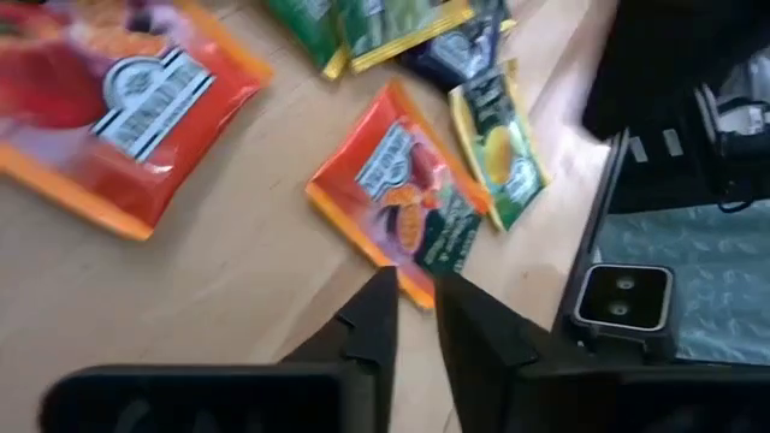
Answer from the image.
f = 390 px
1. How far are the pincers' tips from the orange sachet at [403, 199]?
2.1 in
